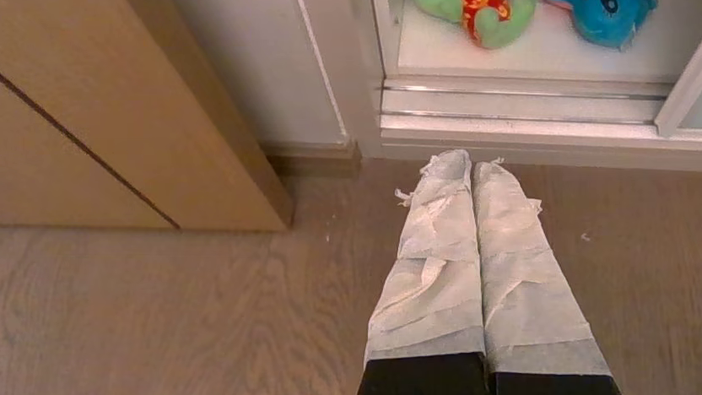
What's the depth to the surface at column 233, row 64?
About 0.625 meters
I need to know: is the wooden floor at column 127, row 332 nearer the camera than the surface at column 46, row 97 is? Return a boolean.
False
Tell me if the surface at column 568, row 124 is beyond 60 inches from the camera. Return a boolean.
False
